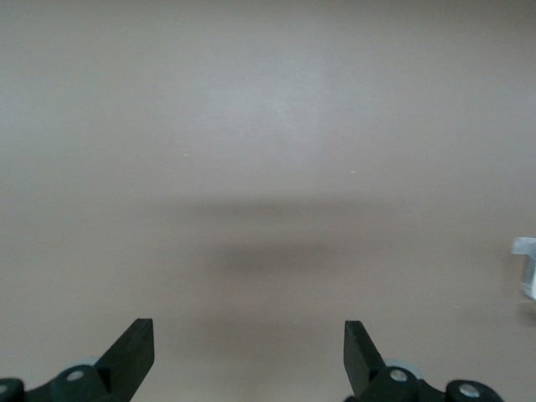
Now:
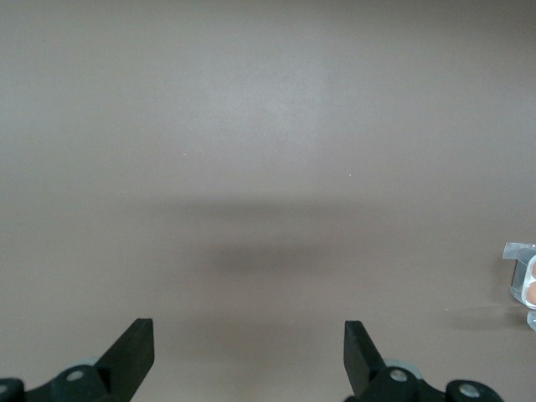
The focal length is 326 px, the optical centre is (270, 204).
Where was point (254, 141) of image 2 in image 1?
[254, 140]
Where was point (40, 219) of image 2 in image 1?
[45, 221]
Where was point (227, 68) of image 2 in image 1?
[226, 66]
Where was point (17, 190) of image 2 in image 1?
[21, 193]
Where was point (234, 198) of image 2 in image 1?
[235, 196]
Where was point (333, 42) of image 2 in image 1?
[333, 36]
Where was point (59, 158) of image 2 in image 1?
[62, 161]
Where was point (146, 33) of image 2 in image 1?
[144, 33]
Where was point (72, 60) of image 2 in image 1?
[72, 63]
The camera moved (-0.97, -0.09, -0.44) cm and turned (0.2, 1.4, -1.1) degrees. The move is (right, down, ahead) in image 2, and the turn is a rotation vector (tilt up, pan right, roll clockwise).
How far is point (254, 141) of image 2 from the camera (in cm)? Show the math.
Same point in image 1: (254, 140)
Lens distortion: small
Without the rotation = (254, 140) rotated by (-0.2, -1.4, 1.1) degrees = (247, 141)
Parallax in x = 247 - 254 = -7 px, too small to triangulate
Depth ≈ 52.4 cm
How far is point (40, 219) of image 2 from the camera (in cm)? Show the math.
Same point in image 1: (45, 221)
Lens distortion: small
Without the rotation = (45, 221) rotated by (-0.2, -1.4, 1.1) degrees = (33, 218)
Parallax in x = 33 - 40 = -7 px, too small to triangulate
Depth ≈ 54.3 cm
